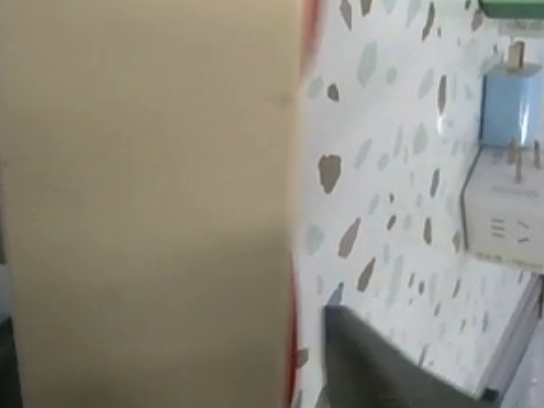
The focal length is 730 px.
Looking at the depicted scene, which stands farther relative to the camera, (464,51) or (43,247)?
(464,51)

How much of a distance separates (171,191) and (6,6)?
0.024 meters

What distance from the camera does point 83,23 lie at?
68mm

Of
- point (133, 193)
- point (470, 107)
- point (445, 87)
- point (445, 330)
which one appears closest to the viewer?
point (133, 193)

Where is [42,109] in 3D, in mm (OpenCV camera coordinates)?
(-22, -9, 70)

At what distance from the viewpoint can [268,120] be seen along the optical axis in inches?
2.96

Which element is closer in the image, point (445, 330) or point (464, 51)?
point (464, 51)

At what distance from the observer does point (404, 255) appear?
36.0 cm

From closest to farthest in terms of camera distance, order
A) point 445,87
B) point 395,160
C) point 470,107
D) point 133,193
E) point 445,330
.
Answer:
point 133,193 → point 395,160 → point 445,87 → point 470,107 → point 445,330

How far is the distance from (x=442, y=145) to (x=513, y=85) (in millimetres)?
80

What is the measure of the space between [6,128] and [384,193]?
0.263 metres

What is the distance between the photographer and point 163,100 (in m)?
0.072

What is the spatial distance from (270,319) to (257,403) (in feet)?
0.038

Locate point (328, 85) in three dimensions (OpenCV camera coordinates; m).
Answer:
(0.019, -0.041, 0.255)

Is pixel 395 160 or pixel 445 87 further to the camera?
pixel 445 87

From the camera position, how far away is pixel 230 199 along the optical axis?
7.7cm

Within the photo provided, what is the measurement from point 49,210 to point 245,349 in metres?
0.028

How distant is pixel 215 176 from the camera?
7.6 cm

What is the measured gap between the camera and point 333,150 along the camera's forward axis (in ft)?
0.879

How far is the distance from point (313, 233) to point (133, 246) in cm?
19.0

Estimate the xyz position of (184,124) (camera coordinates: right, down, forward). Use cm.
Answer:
(-0.9, -0.8, 7.4)

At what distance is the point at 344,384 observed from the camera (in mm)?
120

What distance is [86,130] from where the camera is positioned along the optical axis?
0.235 ft
